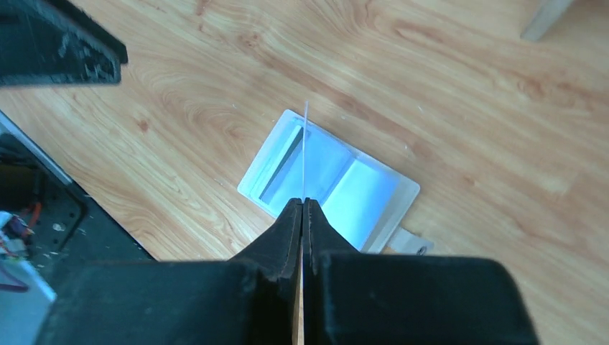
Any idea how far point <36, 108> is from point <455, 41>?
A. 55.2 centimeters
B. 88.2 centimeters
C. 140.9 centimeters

A

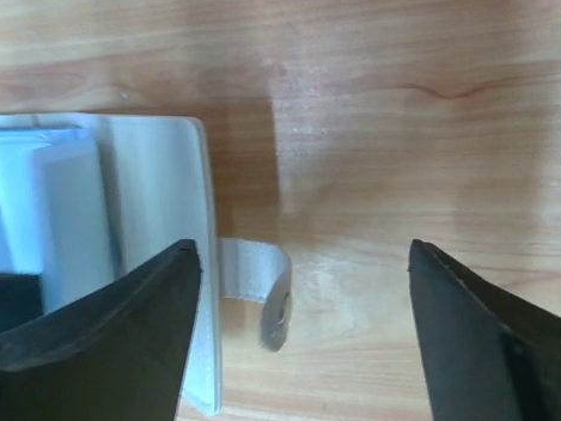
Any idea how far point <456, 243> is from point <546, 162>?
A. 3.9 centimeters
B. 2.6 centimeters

A

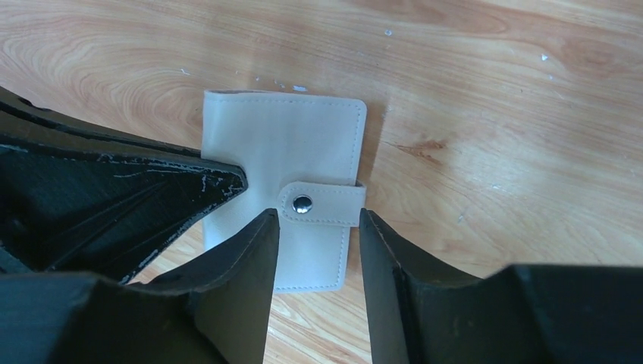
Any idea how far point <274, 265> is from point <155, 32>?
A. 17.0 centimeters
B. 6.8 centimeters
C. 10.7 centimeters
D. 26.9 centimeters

A

